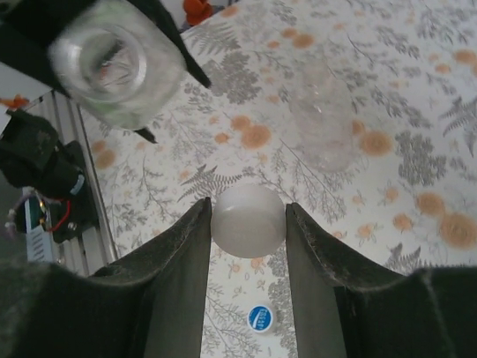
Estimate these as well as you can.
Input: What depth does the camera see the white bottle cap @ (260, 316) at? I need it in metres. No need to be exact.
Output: 0.37 m.
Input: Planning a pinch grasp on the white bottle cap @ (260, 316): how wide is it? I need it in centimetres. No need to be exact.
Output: 3 cm.
